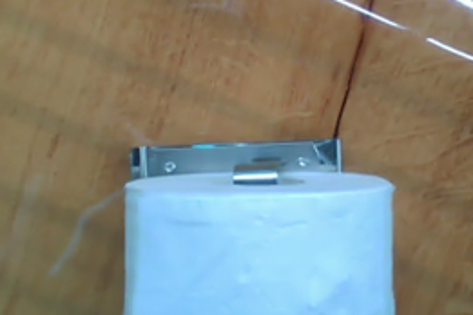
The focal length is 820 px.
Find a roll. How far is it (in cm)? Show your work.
Location: (258, 259)
Endpoints: (126, 277), (392, 273)
Apparent size = √((392 - 126)² + (277 - 273)²) = 266 px
Real size ≈ 10.0 cm
Depth = focal length × real size / apparent size = 820 × 10.0 / 266 = 30.8 cm
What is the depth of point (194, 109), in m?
0.402
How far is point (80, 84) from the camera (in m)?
0.398
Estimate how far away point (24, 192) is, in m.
0.396
